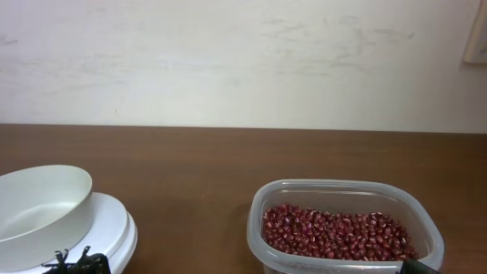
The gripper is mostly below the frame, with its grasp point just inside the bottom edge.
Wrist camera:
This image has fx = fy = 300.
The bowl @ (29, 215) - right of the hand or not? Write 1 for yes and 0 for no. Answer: 0
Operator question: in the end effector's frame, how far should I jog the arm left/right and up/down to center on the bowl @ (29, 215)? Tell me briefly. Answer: The gripper should go 9.7 in left and 4.4 in down.
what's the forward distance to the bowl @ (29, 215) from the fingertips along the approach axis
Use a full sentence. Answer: The axial distance from the jaws to the bowl @ (29, 215) is 7.5 in.
